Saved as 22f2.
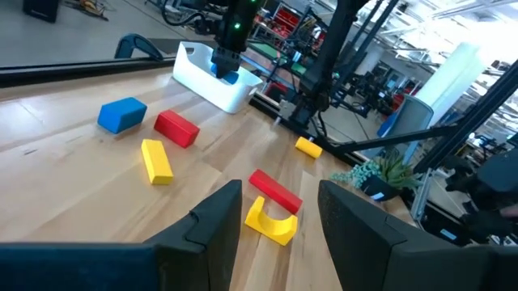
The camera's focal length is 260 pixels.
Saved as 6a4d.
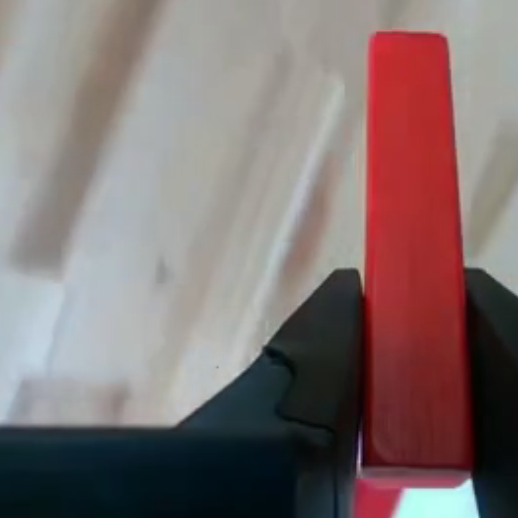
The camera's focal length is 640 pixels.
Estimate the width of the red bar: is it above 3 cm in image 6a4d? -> No.
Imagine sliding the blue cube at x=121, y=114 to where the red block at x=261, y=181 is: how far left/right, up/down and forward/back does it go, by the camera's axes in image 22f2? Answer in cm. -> 18.6 cm right; 9.8 cm down; 7.1 cm forward.
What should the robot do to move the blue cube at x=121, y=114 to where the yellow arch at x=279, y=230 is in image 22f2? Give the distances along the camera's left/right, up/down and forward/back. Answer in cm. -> 20.9 cm right; 15.2 cm down; 0.4 cm back.
